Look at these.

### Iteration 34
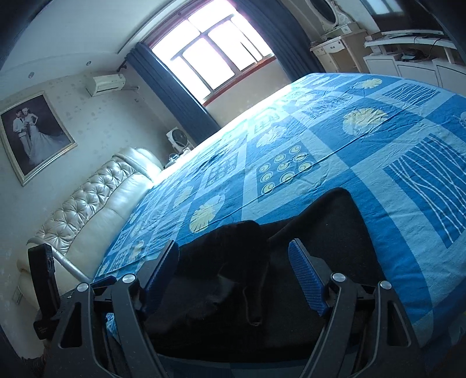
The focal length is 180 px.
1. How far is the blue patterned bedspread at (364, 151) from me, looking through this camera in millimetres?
About 243 mm
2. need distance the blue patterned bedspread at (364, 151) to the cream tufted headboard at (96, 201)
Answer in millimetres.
About 1668 mm
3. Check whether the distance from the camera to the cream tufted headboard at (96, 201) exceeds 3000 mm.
No
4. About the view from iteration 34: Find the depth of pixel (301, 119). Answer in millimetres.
About 536 mm

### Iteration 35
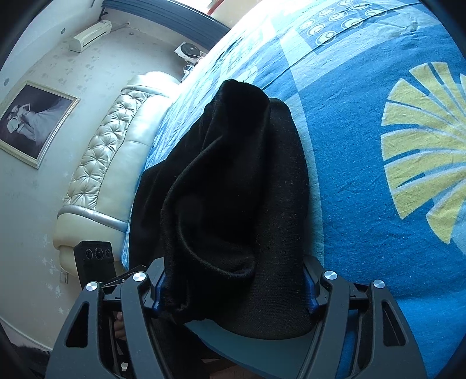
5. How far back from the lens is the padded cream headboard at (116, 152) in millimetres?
About 1095 mm
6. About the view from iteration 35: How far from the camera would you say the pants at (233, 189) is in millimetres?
About 99 mm
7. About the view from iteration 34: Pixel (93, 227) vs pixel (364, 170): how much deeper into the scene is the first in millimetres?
About 788 mm
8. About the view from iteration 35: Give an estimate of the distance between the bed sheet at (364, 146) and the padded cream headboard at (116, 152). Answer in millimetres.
About 1435 mm
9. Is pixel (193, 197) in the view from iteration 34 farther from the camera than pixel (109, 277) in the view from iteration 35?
Yes
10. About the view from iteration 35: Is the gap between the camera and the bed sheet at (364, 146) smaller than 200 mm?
Yes
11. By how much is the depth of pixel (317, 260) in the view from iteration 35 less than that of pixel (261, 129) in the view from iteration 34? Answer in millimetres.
644 mm
